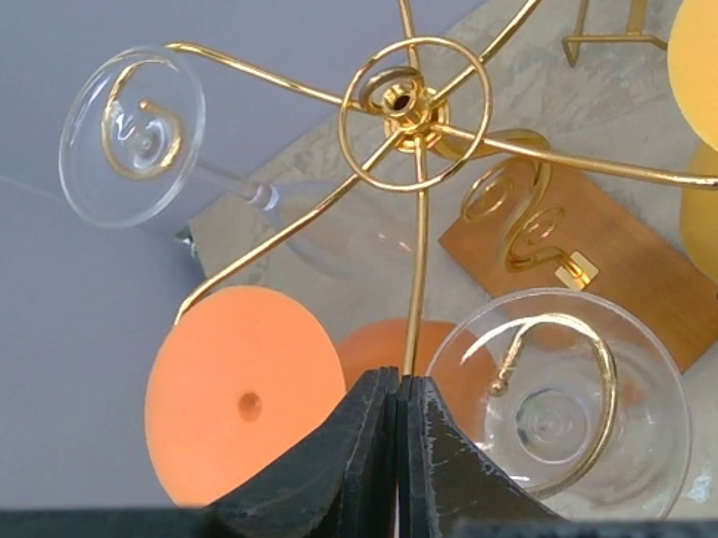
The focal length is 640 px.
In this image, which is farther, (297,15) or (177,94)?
(297,15)

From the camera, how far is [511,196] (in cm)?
51.8

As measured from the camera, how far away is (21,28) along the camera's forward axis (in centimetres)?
47.4

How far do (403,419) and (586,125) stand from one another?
0.471 meters

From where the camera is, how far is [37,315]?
1.703 feet

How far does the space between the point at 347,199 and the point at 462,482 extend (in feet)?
1.794

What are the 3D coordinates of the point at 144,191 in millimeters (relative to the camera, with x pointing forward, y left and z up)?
(244, 78, 28)

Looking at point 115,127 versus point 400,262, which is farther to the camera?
point 400,262

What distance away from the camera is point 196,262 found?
0.701 meters

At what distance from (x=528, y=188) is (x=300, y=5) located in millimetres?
243

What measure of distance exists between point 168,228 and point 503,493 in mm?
679

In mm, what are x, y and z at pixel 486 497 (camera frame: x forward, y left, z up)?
(74, -15, -27)

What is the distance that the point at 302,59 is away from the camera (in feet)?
1.917

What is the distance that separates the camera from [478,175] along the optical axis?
553mm

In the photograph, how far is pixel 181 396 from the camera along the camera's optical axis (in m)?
0.214

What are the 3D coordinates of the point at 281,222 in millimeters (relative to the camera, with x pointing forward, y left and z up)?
(650, 75, 46)

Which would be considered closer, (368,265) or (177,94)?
(177,94)

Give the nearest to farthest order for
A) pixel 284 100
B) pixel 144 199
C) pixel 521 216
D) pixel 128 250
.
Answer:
1. pixel 144 199
2. pixel 521 216
3. pixel 284 100
4. pixel 128 250

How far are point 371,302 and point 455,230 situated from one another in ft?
0.336

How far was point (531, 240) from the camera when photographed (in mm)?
502

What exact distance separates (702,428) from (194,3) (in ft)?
1.620

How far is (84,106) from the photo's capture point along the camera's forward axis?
0.263 meters

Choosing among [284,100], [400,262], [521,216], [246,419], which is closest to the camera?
[246,419]
